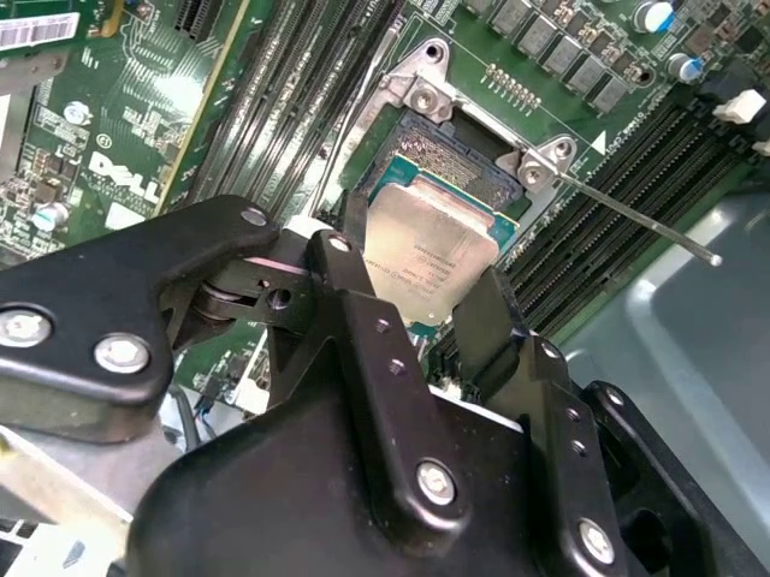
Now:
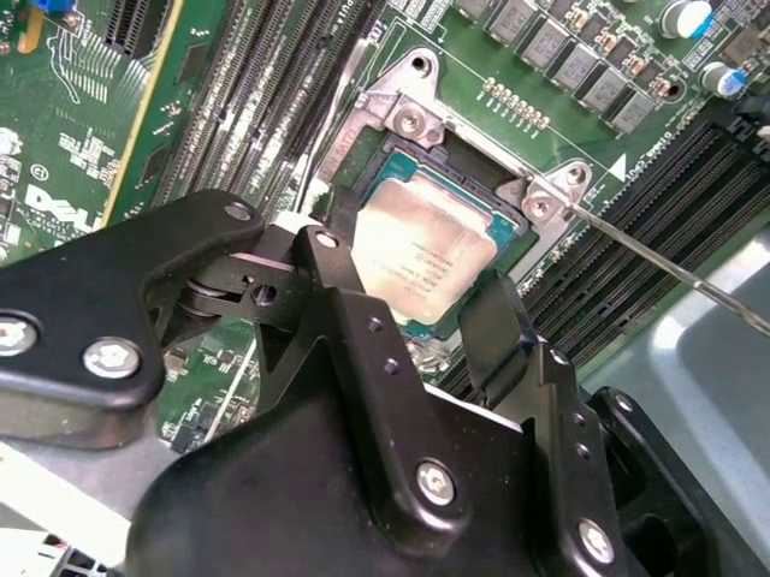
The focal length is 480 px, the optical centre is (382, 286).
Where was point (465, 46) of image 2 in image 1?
[471, 36]
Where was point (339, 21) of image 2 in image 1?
[368, 14]
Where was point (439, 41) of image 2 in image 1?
[450, 32]
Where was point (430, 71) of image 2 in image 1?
[441, 57]
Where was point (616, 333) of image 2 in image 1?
[598, 290]
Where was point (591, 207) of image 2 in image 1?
[576, 177]
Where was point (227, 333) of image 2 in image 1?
hidden
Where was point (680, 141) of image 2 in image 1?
[650, 119]
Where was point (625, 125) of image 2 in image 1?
[604, 106]
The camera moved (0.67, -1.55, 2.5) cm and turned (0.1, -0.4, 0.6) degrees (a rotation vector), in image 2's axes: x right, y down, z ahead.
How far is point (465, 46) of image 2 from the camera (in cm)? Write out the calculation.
In image 1: (471, 36)
Lens distortion: small
With the camera's turn undone = (471, 36) rotated by (-0.1, 0.4, -0.6) degrees = (472, 36)
Parallax in y = 36 - 46 = -10 px
Pixels from centre = 36 - 286 = -250 px
Depth = (focal length × move down - pixels from centre × move ahead) / parallax = (480 × (-1.55) - (-250) × 2.5) / (-10) = (-744 - (-625)) / (-10) = -119 / (-10) = 11.9 cm
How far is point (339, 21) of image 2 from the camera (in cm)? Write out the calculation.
In image 1: (368, 14)
Lens distortion: small
With the camera's turn undone = (368, 14) rotated by (-0.1, 0.4, -0.6) degrees = (369, 15)
Parallax in x = 369 - 339 = 30 px
Pixels from centre = 369 - 382 = -13 px
Depth = (focal length × move right - pixels from centre × move ahead) / parallax = (480 × 0.67 - (-13) × 2.5) / 30 = (321.6 - (-32.5)) / 30 = 354.1 / 30 = 11.8 cm
